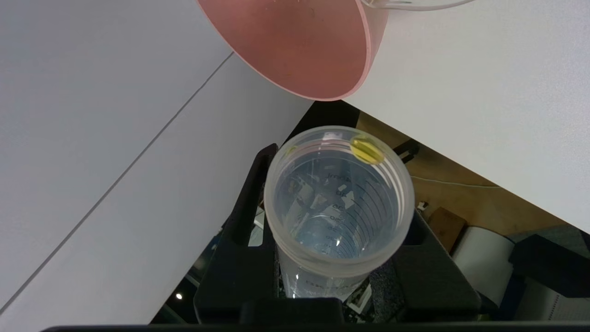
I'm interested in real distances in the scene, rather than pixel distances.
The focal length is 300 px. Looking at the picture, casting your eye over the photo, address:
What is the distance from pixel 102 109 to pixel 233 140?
26.9 centimetres

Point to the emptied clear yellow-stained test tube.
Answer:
[339, 203]

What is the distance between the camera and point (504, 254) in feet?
4.883

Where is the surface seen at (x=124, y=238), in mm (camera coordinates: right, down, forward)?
(-233, 103, 410)

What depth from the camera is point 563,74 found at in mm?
192

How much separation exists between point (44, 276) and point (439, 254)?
1.353 ft

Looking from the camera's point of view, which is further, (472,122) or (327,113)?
(327,113)

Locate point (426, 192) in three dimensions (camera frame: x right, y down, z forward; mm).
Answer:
(760, 162, 1674)

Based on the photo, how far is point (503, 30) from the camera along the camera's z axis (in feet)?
0.631

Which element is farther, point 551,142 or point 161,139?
point 161,139

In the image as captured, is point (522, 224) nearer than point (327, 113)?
No

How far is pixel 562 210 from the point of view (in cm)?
29.6

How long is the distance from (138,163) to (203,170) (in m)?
0.146

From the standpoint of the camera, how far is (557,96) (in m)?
0.205

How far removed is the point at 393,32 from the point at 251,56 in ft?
0.401

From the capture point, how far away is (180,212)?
505mm

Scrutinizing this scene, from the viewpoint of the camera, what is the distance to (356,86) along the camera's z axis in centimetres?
19.2

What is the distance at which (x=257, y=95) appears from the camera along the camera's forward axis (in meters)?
0.532
